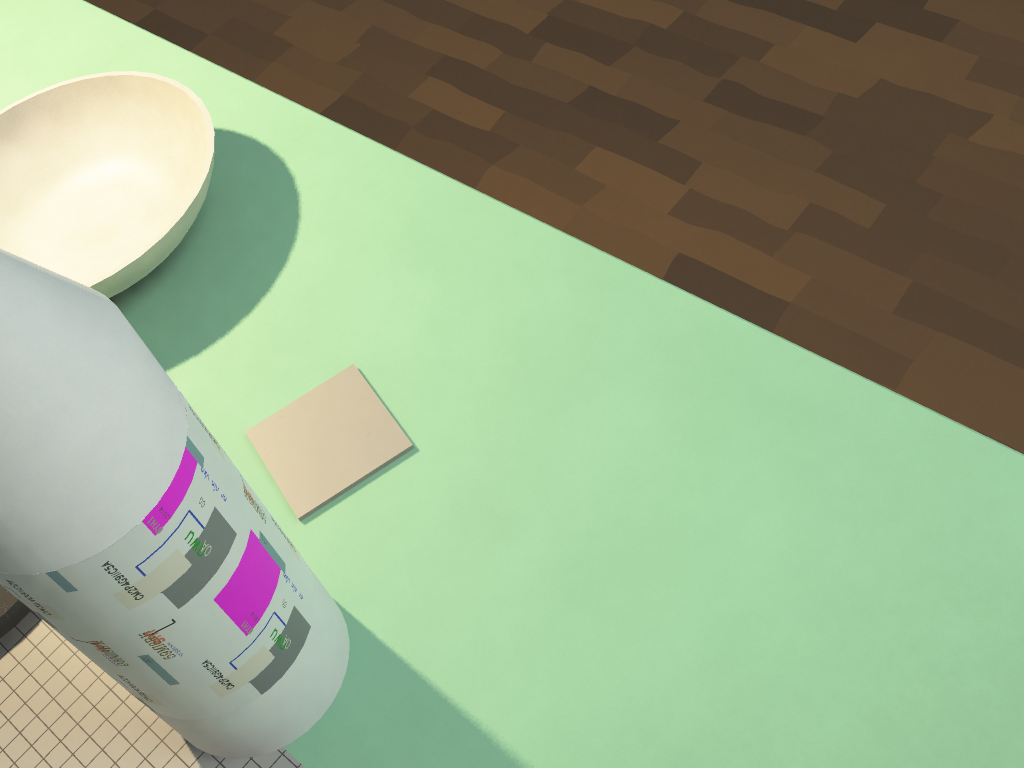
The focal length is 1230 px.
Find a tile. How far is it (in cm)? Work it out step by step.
Location: (328, 441)
Opposite edges: (272, 476), (384, 406)
Size in the image = sqrt((384 - 272)**2 + (476 - 406)**2) = 132 px
Physical size ~ 5.7 cm
Distance = focal length * physical size / size in the image = 1230 * 5.7 / 132 = 53.1 cm
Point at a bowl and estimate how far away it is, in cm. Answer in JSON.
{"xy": [103, 175], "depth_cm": 67.3}
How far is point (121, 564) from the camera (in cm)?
34.8
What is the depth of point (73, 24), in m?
0.777
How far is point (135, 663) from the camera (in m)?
0.389
